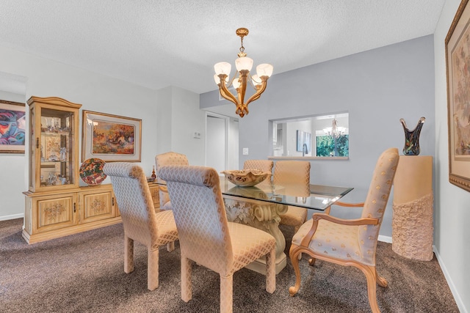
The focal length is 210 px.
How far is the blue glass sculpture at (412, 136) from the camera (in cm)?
218.2
